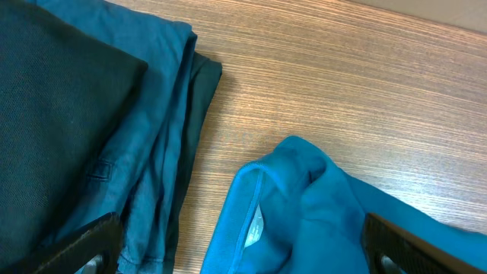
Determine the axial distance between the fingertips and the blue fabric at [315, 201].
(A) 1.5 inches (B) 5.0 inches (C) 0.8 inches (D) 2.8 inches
B

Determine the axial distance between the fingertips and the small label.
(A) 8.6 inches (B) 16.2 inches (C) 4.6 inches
C

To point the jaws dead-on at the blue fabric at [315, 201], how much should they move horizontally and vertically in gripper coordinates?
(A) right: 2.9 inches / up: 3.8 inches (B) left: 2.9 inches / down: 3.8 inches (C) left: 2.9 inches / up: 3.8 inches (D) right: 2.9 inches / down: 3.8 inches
D

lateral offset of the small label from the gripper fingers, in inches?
right: 0.5 inches

